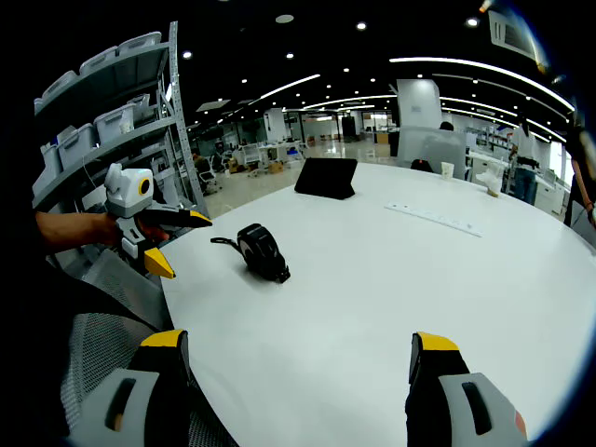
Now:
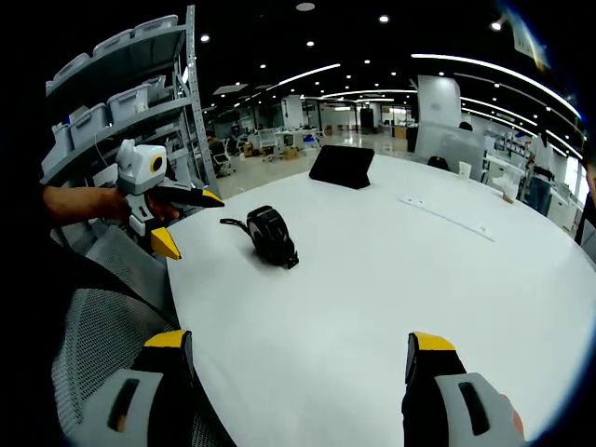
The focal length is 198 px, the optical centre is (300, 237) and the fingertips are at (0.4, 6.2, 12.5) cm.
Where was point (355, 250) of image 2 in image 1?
[344, 260]
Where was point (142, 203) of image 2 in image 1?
[132, 226]
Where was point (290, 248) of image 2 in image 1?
[281, 263]
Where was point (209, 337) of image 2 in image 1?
[208, 351]
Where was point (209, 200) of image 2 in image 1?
[197, 220]
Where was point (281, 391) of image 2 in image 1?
[283, 398]
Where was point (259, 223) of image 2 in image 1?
[249, 241]
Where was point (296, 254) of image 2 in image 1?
[287, 268]
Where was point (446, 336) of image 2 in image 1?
[448, 337]
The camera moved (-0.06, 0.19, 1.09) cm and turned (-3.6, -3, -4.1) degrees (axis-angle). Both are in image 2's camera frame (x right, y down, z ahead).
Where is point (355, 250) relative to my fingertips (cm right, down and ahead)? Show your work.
In image 1: (344, 260)
Lens distortion: small
With the camera's turn undone = (344, 260) rotated by (3.6, 3, 4.1) degrees = (353, 251)
Parallax in x = 353 − 355 = -2 px, too small to triangulate
Depth by eye ≈ 33.9 cm
Right of the camera ≈ 9.7 cm
Down from the camera ≈ 2.4 cm
Offset = (right, down, depth) − fingertips = (9.7, 2.4, 33.9) − (0.4, 6.2, 12.5) = (9.3, -3.8, 21.4) cm
Between the fingers? no
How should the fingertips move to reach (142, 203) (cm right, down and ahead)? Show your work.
In image 1: (132, 226)
Lens distortion: too large to triangulate
Depth by eye ≈ 20.9 cm
Right of the camera ≈ -22.2 cm
Down from the camera ≈ -4.8 cm
Offset = (right, down, depth) − fingertips = (-22.2, -4.8, 20.9) − (0.4, 6.2, 12.5) = (-22.6, -11.0, 8.4) cm
Between the fingers? no
